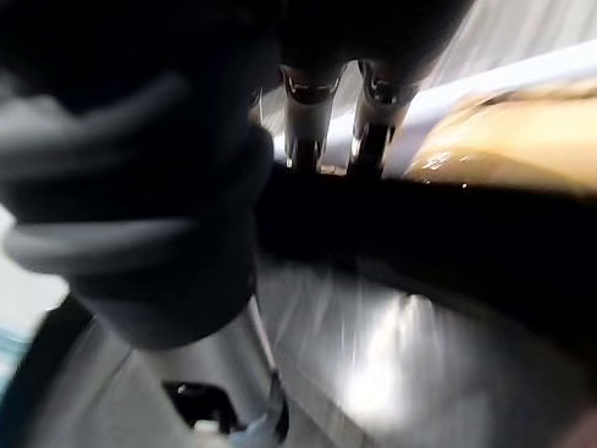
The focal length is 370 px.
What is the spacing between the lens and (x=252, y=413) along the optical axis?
85mm

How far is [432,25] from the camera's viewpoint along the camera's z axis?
6.6cm

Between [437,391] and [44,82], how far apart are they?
4.37 inches

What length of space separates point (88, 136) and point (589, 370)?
0.113 meters

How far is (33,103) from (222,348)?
52mm

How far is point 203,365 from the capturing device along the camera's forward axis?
0.073 meters

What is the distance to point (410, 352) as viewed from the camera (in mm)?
112

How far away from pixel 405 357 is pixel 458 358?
0.047ft

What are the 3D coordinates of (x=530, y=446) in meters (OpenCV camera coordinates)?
(0.055, 0.053, 0.087)

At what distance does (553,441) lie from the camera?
0.280 feet

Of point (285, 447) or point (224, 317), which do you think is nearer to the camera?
point (224, 317)

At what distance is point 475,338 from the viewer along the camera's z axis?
0.105 meters

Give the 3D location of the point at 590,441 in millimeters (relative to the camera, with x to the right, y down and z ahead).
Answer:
(64, 48, 82)

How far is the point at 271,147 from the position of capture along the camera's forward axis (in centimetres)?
6.3

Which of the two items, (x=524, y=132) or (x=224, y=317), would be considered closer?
(x=224, y=317)

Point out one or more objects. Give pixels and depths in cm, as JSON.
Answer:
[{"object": "glossy shell", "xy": [420, 369], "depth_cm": 10.8}]

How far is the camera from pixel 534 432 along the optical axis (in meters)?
0.088

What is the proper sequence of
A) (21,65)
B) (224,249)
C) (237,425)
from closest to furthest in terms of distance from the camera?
1. (21,65)
2. (224,249)
3. (237,425)
